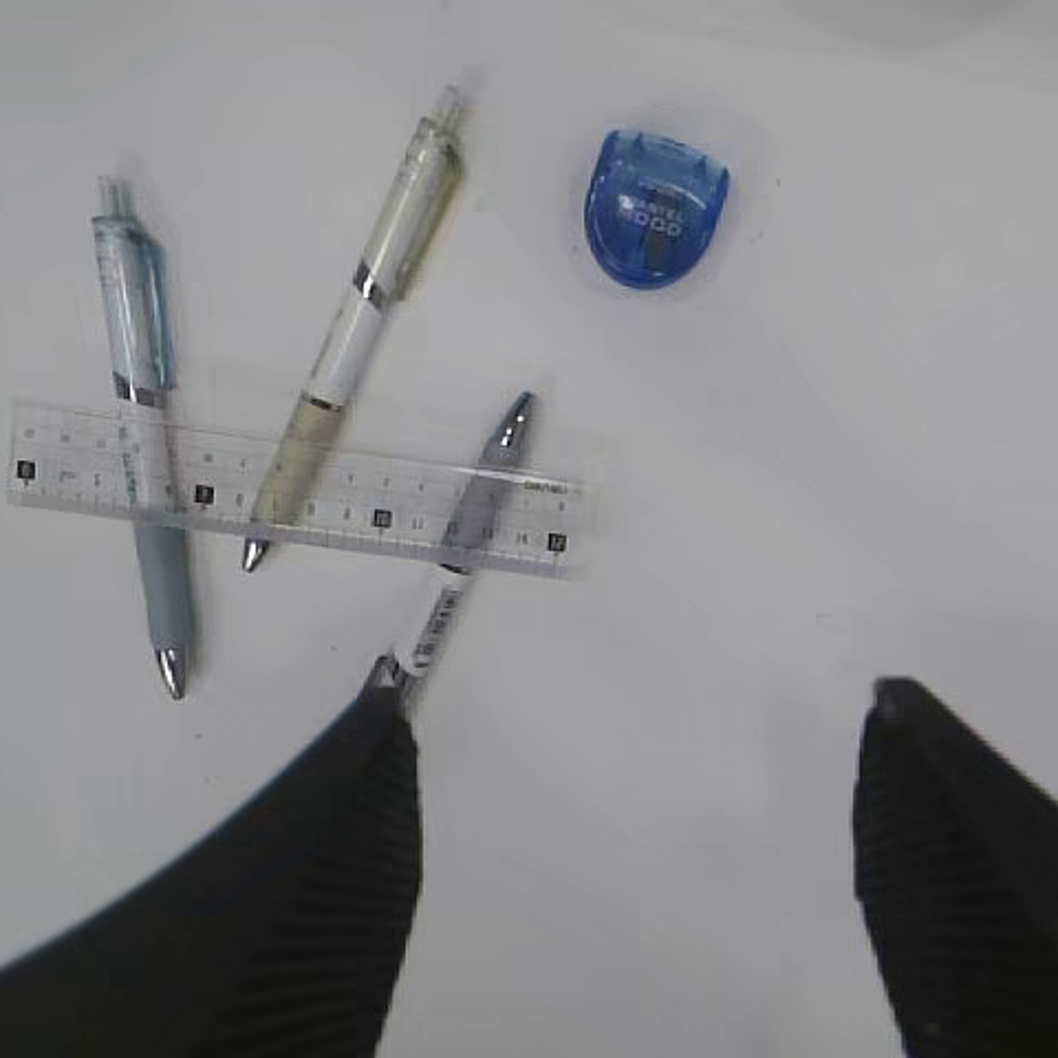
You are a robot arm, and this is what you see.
### How wide is the blue pencil sharpener, so I know how far to open the claw (meters)?
For the blue pencil sharpener, the width is 0.036 meters.

